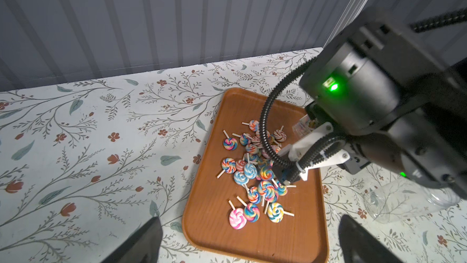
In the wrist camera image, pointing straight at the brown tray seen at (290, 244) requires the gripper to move down.
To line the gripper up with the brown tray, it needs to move 6.2 cm right.
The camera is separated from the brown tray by 26.8 cm.
